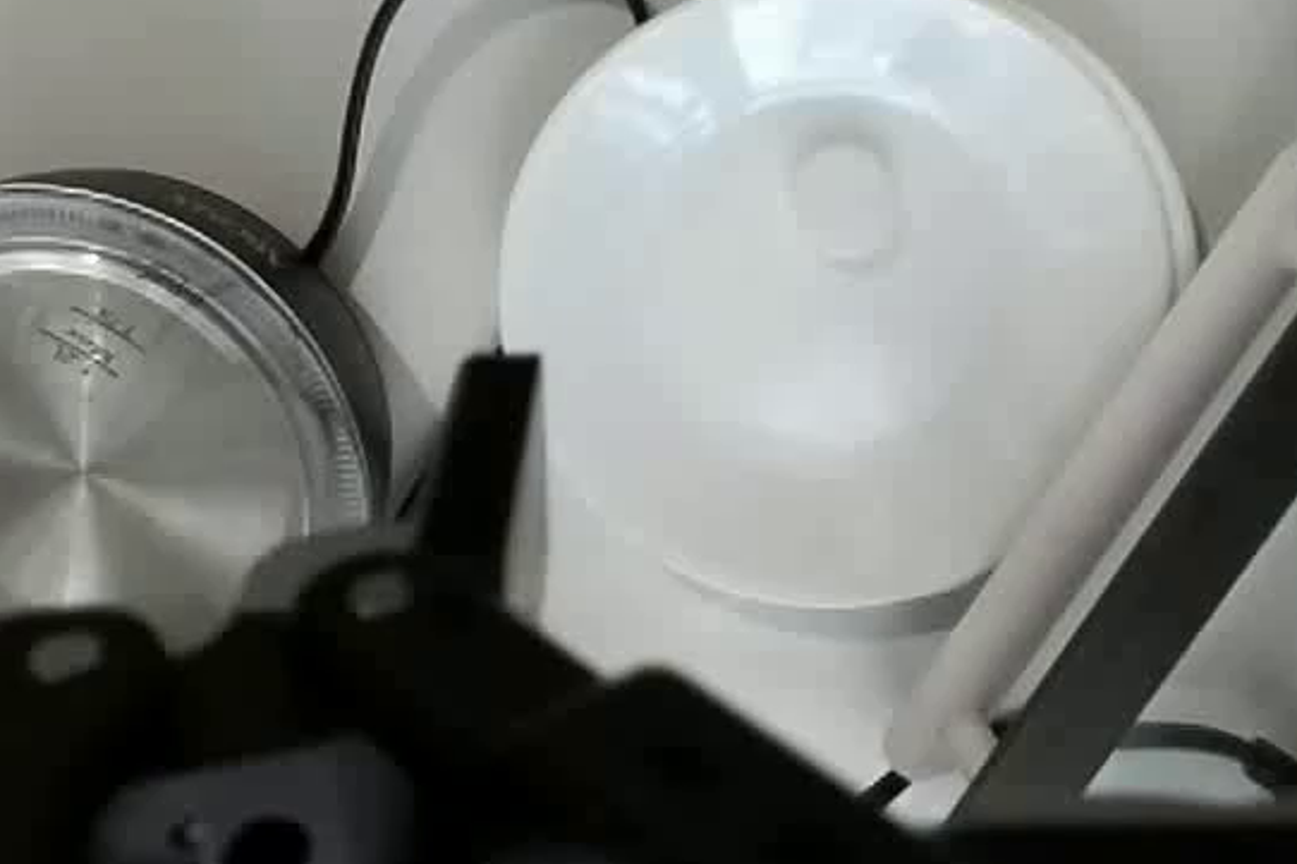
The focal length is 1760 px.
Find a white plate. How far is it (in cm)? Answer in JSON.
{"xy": [845, 195], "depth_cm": 45.2}
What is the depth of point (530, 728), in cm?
9.4
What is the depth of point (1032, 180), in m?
0.440
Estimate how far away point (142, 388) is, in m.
0.420
